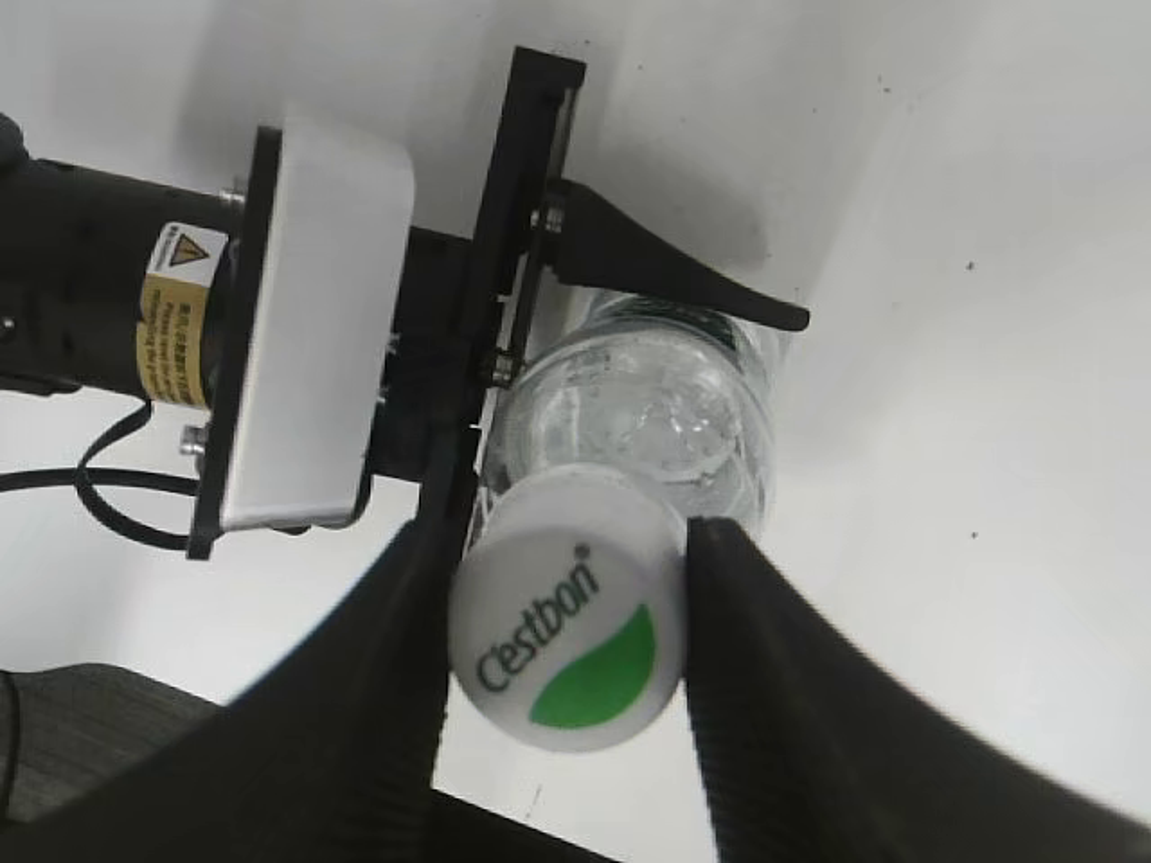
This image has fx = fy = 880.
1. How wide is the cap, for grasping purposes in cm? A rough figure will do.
Around 3 centimetres, I'd say.
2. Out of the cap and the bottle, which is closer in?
The cap is nearer.
